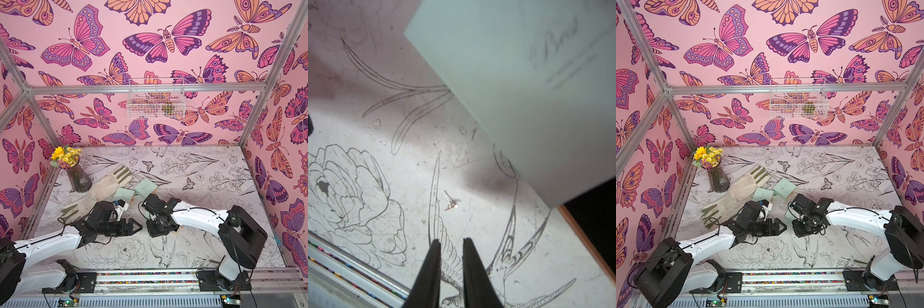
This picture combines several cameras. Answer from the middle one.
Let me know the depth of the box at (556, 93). About 62 mm
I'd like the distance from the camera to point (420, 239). About 155 mm
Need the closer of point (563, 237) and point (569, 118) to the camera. Point (569, 118)
